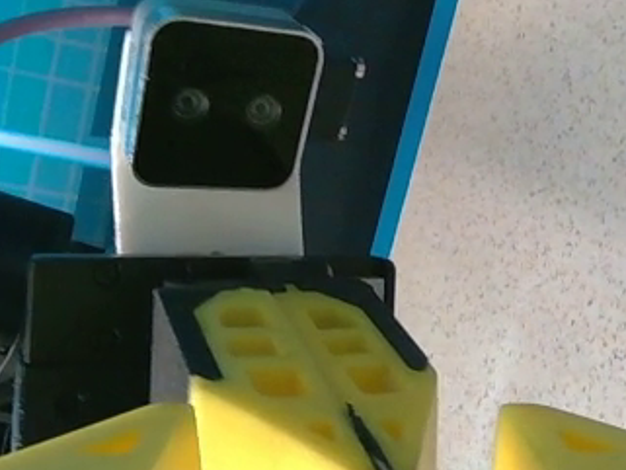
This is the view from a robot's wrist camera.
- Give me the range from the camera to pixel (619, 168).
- The depth is 421 mm.
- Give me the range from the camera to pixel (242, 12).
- The depth is 176 mm.
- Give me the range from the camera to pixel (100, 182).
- The depth is 739 mm.
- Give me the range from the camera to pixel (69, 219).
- The depth is 267 mm.
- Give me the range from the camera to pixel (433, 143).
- The depth is 678 mm.
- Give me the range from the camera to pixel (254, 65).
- The depth is 176 mm.
